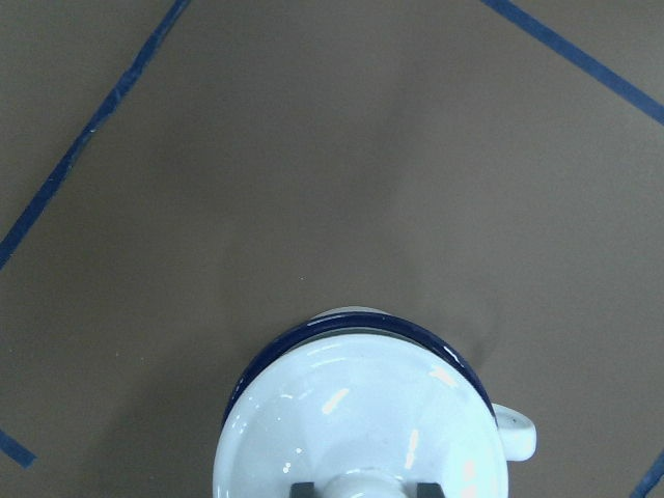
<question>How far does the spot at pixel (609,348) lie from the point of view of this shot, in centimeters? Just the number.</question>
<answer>28.5</answer>
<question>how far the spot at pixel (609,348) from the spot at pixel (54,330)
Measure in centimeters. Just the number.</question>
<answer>33.8</answer>
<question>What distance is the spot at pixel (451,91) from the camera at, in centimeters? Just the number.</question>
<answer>29.2</answer>
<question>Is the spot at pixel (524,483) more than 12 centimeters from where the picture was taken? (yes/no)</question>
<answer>Yes.</answer>
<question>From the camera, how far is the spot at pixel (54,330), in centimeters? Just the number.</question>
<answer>30.0</answer>
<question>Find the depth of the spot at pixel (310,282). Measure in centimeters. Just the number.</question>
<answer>29.3</answer>
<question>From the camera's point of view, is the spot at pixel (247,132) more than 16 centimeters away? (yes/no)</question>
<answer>Yes.</answer>
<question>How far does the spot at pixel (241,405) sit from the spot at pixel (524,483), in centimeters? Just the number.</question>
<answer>20.3</answer>
